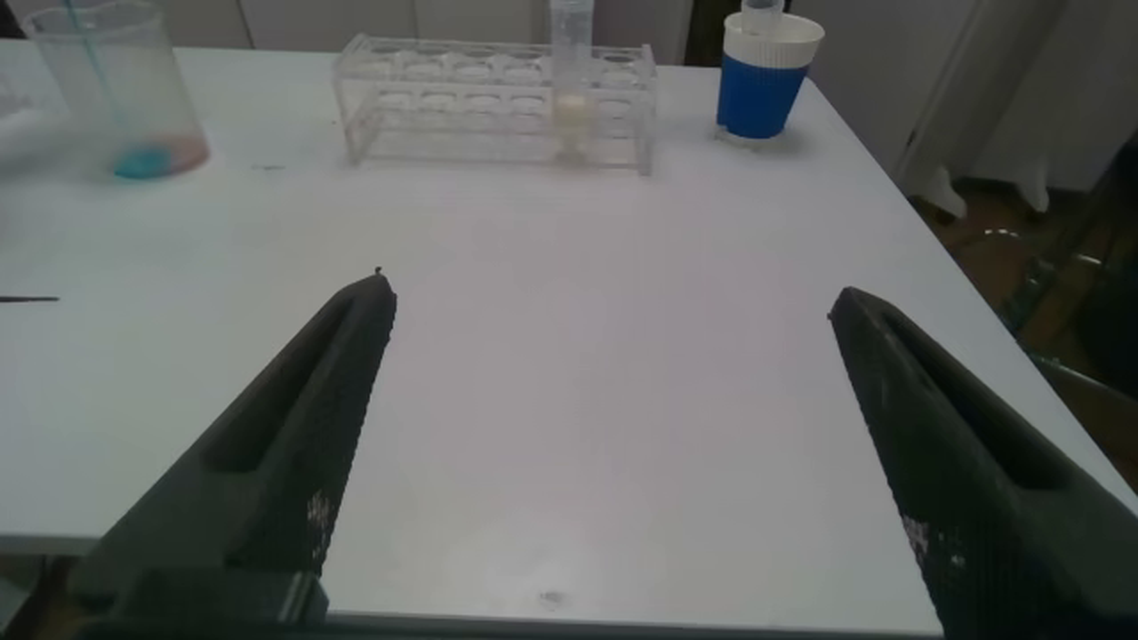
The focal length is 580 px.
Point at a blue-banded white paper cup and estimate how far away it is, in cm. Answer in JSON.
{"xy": [769, 59], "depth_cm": 44.2}
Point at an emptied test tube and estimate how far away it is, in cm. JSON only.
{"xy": [575, 105], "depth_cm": 43.1}
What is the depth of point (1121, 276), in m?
1.239
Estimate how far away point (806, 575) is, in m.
0.225
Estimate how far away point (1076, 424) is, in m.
0.282
